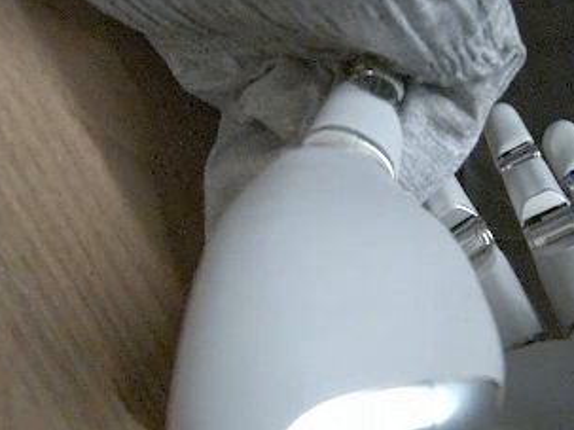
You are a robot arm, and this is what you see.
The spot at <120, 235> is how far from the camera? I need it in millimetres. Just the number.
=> 197
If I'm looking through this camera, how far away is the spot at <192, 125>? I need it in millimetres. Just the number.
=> 226
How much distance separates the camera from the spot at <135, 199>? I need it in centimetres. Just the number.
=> 20
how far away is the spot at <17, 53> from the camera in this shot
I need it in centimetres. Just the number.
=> 18
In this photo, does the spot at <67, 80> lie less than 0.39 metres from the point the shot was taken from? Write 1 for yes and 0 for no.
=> 1
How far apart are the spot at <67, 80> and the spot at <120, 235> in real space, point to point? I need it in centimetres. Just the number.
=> 6
